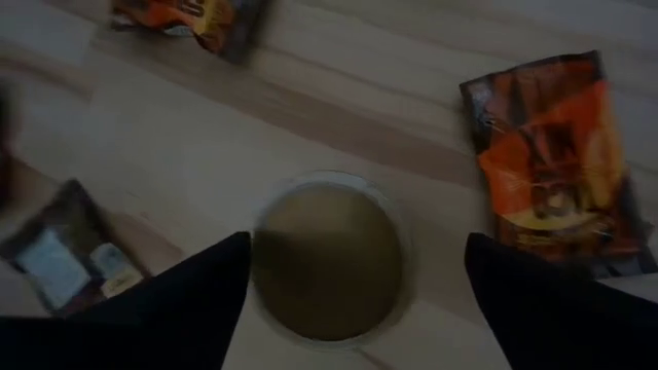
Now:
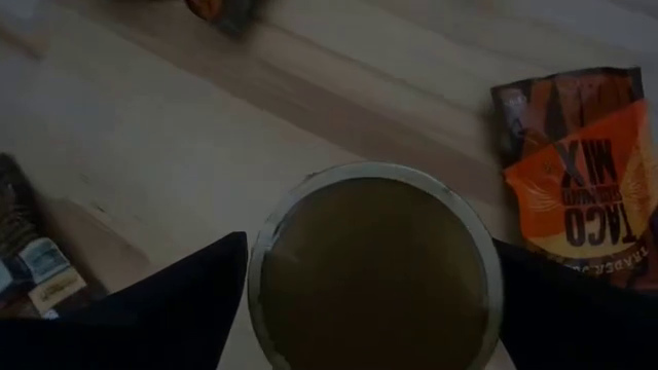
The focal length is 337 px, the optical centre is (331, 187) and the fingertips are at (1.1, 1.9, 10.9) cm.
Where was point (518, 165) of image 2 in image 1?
[489, 152]
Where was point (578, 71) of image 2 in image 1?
[538, 61]
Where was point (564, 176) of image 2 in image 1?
[529, 157]
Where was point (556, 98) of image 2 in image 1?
[517, 88]
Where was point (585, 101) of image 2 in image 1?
[544, 88]
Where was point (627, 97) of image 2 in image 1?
[587, 79]
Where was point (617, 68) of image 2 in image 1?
[575, 54]
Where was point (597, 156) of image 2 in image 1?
[558, 137]
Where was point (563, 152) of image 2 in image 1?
[527, 136]
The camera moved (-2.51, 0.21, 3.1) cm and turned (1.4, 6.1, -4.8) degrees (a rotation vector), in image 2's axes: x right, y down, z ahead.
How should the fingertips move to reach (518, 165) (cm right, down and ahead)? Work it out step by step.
Same point in image 1: (489, 152)
Lens distortion: small
With the camera's turn undone = (489, 152) rotated by (-1.4, -6.1, 4.8) degrees = (449, 173)
Disparity in x = 449 - 518 = -69 px
Pixels from centre = 449 - 331 = 118 px
Depth = (focal length * move right - pixels from centre * move ahead) / disparity = (337 * (-2.51) - 118 * 3.1) / (-69) = (-845.87 - 365.8) / (-69) = -1211.67 / (-69) = 17.6 cm
Right of the camera = (x - centre x) * depth / focal length = (518 - 331) * 17.6 / 337 = 9.8 cm
Down from the camera = (y - centre y) * depth / focal length = (165 - 187) * 17.6 / 337 = -1.1 cm
From the fingertips = (right, down, depth) - fingertips = (9.8, -1.1, 17.6) - (1.1, 1.9, 10.9) = (8.7, -3.0, 6.7) cm
Between the fingers? no
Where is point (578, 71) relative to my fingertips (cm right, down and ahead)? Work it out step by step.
Same point in image 1: (538, 61)
Lens distortion: small
With the camera's turn undone = (538, 61) rotated by (-1.4, -6.1, 4.8) degrees = (499, 92)
Disparity in x = 499 - 578 = -79 px
Pixels from centre = 499 - 331 = 168 px
Depth = (focal length * move right - pixels from centre * move ahead) / disparity = (337 * (-2.51) - 168 * 3.1) / (-79) = (-845.87 - 520.8) / (-79) = -1366.67 / (-79) = 17.3 cm
Right of the camera ~ 12.9 cm
Down from the camera ~ -6.1 cm
From the fingertips = (right, down, depth) - fingertips = (12.9, -6.1, 17.3) - (1.1, 1.9, 10.9) = (11.8, -8.0, 6.4) cm
Between the fingers? no
